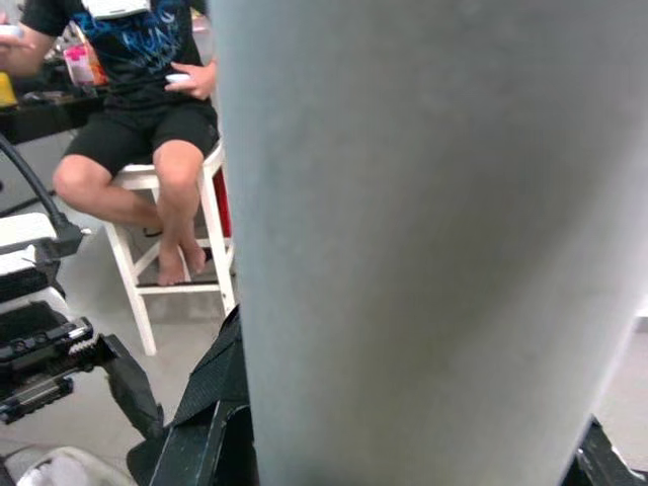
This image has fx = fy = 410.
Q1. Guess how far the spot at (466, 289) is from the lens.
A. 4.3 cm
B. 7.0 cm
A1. A

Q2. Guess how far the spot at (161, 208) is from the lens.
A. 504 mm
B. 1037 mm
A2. B

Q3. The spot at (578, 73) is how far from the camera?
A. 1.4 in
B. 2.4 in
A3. A

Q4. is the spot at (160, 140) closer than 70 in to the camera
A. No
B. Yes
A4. B

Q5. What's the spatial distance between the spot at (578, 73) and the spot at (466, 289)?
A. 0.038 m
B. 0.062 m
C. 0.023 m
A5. C

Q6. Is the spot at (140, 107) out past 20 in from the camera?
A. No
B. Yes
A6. B

